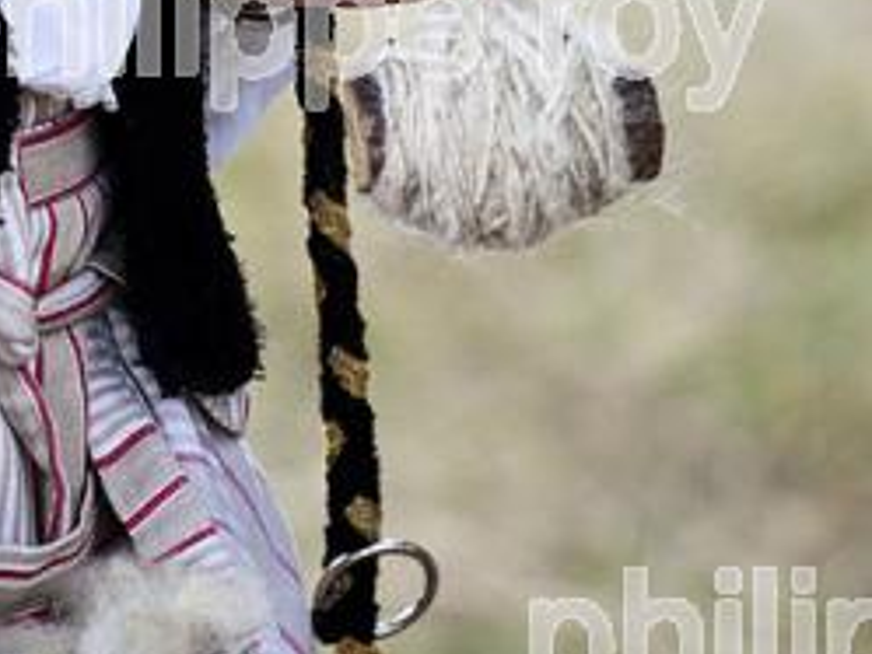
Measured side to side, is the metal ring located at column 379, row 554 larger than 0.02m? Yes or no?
yes

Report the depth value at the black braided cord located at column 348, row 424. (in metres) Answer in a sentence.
It's 1.84m away.

